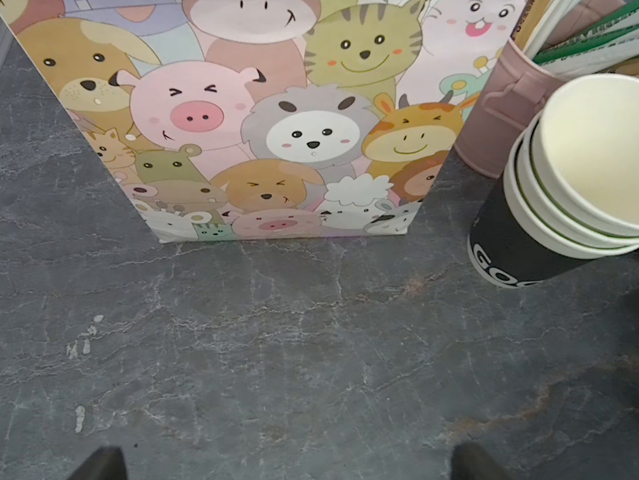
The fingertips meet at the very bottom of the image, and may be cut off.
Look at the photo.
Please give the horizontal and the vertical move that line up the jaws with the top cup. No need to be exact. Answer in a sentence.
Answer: The end effector points straight at the top cup after shifting 8 in right and 0 in up.
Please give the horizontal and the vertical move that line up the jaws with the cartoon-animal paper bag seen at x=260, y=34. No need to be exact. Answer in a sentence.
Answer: The end effector points straight at the cartoon-animal paper bag after shifting 0 in left and 3 in up.
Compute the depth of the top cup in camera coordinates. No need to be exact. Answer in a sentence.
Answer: The top cup has a depth from the camera of 10 in.
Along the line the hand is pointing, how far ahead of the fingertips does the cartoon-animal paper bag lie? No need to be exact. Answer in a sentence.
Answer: The along-axis distance from the fingertips to the cartoon-animal paper bag works out to 5 in.
